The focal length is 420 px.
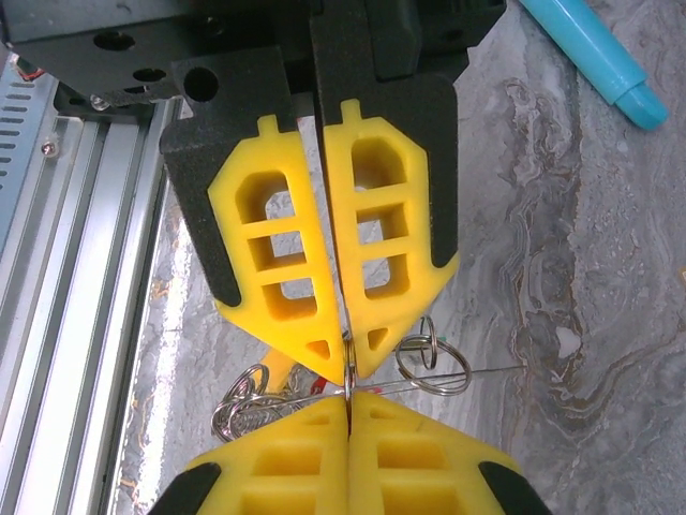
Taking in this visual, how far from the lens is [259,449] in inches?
2.75

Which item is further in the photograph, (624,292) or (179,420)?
(624,292)

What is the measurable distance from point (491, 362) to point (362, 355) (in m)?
0.213

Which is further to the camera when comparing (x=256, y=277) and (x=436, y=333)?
(x=436, y=333)

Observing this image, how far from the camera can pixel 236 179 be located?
8.3 centimetres

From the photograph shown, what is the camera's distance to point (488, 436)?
0.883 feet

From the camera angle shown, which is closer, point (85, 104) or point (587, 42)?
point (85, 104)

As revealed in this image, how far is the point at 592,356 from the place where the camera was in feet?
0.954

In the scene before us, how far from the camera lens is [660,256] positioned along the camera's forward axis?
0.319 meters

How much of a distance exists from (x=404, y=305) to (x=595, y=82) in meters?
0.361

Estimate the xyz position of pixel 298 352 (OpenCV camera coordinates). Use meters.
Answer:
(-0.011, 0.022, 0.098)

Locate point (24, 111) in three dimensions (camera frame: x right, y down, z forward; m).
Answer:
(-0.243, -0.112, 0.315)

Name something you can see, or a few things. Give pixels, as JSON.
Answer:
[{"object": "keyring", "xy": [348, 370]}]

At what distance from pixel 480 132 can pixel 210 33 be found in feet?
0.998

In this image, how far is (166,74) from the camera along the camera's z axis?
0.290ft

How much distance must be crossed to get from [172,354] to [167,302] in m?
0.035

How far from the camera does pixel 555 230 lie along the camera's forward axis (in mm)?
319

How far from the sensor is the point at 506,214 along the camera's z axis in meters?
0.320
